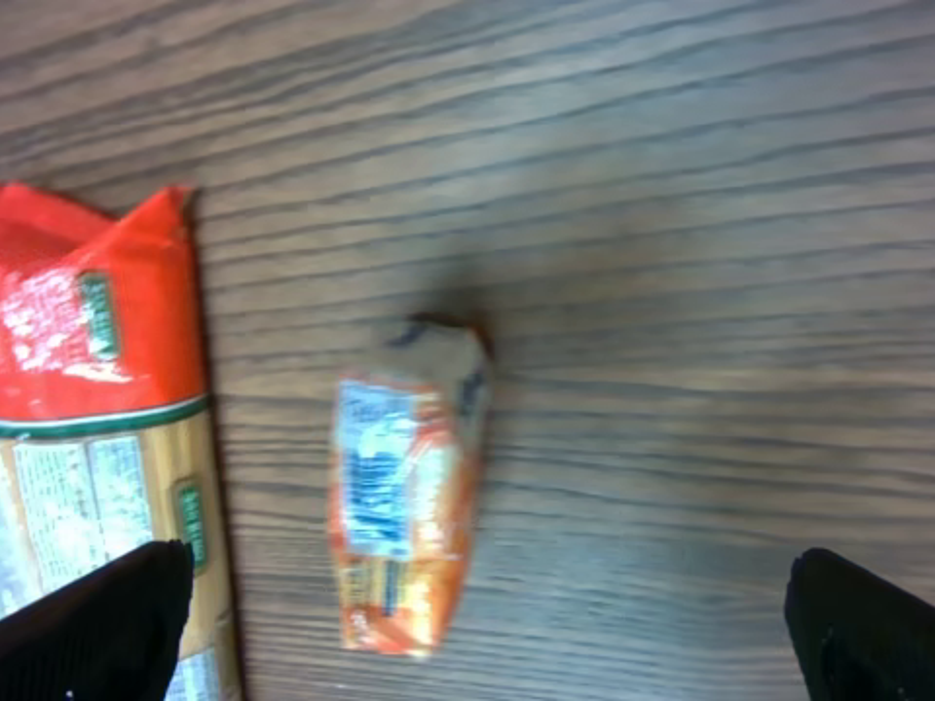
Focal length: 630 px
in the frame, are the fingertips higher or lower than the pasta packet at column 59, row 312 lower
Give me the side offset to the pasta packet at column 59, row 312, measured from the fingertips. left by 4.6 inches
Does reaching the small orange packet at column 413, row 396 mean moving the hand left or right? left
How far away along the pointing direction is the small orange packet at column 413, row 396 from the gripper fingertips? 2.0 inches
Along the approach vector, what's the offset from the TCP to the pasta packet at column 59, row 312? 3.3 inches
